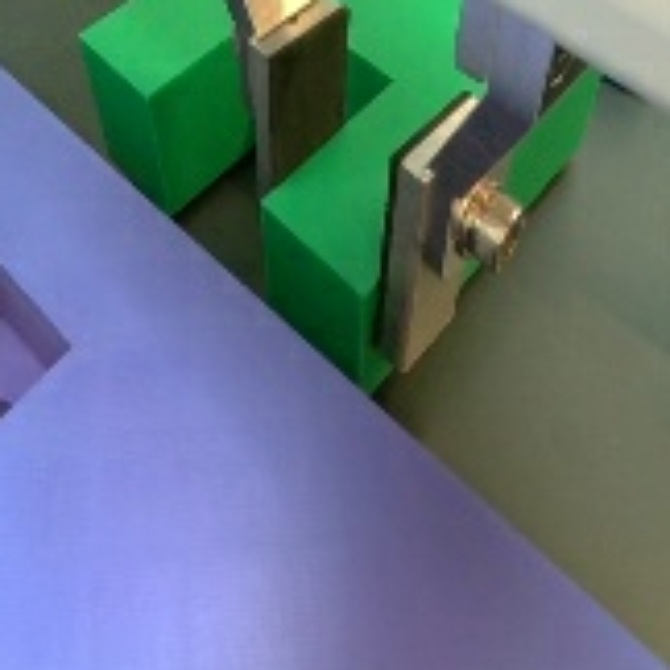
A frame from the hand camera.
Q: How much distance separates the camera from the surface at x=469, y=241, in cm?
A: 11.5 cm
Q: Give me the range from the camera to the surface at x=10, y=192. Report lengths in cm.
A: 11.1 cm
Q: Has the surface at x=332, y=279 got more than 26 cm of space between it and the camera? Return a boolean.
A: false
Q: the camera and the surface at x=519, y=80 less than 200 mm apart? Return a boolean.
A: true
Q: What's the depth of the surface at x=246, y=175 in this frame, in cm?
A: 19.8 cm
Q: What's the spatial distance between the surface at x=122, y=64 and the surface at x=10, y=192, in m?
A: 0.071 m
